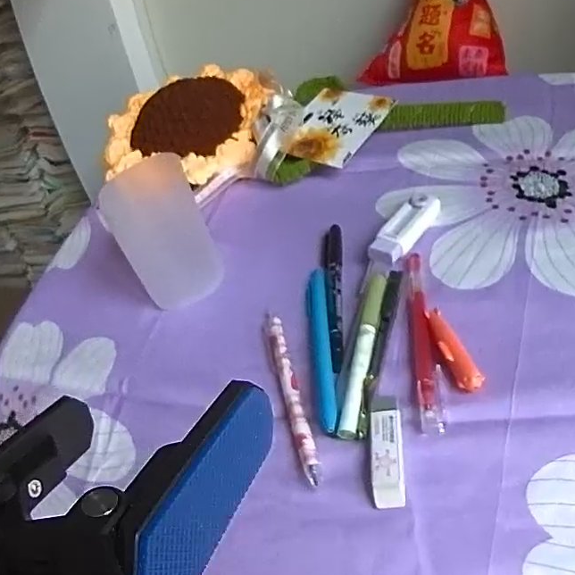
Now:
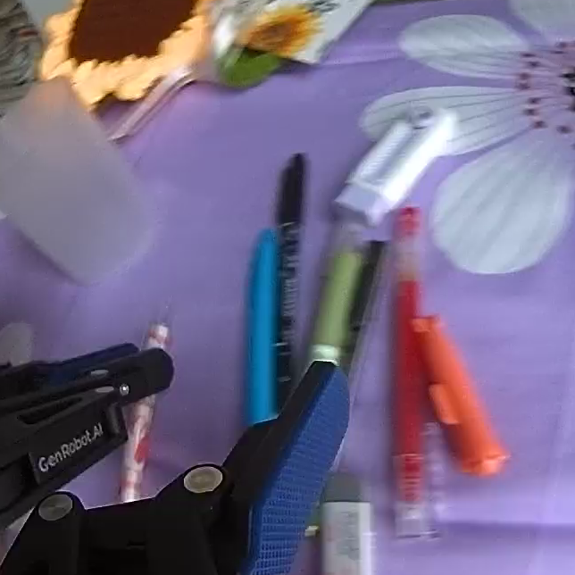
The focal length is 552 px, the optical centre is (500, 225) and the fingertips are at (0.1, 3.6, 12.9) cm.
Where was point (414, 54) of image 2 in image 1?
[408, 165]
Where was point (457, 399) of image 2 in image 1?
[454, 348]
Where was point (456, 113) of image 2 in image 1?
[440, 200]
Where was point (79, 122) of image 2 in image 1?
[182, 187]
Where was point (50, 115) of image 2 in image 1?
[157, 179]
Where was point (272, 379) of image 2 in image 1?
[331, 351]
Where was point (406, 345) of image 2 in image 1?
[419, 325]
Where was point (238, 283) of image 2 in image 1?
[298, 301]
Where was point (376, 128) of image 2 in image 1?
[386, 211]
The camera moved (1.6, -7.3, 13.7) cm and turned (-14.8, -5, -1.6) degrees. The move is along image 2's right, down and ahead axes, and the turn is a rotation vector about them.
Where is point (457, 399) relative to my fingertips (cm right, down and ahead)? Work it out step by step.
Match in image 1: (454, 348)
Lens distortion: small
Corrected for the turn = (454, 348) rotated by (14.8, 5, 1.6) degrees = (502, 203)
Shift in y = 203 − 399 = -196 px
Pixels from centre = 203 − 225 = -22 px
Depth = (focal length × move down − pixels from centre × move ahead) / shift = (552 × (-7.3) − (-22) × 13.7) / (-196) = (-4029.6 − (-301.4)) / (-196) = -3728.2 / (-196) = 19.0 cm
Right of the camera ≈ -1.5 cm
Down from the camera ≈ 6.2 cm
Offset = (right, down, depth) − fingertips = (-1.5, 6.2, 19.0) − (0.1, 3.6, 12.9) = (-1.6, 2.6, 6.1) cm
Would closing now pinch that exact spot? no
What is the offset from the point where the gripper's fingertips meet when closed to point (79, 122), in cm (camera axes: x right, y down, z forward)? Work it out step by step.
Match in image 1: (182, 187)
Lens distortion: too large to triangulate
Depth by eye ≈ 20.8 cm
Right of the camera ≈ -20.5 cm
Down from the camera ≈ -5.0 cm
Offset = (right, down, depth) − fingertips = (-20.5, -5.0, 20.8) − (0.1, 3.6, 12.9) = (-20.6, -8.6, 7.9) cm
Would closing now pinch that exact spot? no
